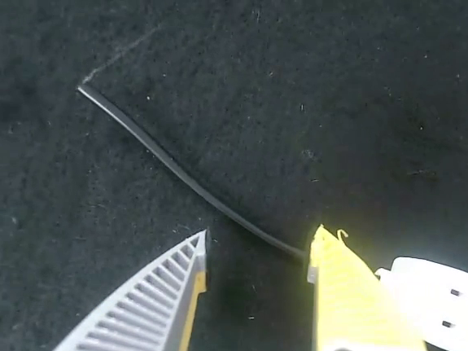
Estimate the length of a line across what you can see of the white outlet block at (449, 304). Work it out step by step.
True span ≈ 2.9 cm
Endpoints: (435, 345), (461, 270)
Span in pixels = √((461 - 435)² + (345 - 270)²) = 79 px
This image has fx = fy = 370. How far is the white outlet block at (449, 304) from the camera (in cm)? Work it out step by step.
Depth = focal length × true span / span in pixels = 370 × 2.9 / 79 = 13.6 cm
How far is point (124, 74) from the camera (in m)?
0.145
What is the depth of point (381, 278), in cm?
14.2
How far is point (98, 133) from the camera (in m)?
0.142
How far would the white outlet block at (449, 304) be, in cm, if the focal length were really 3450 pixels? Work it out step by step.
Depth = focal length × true span / span in pixels = 3450 × 2.9 / 79 = 126.6 cm
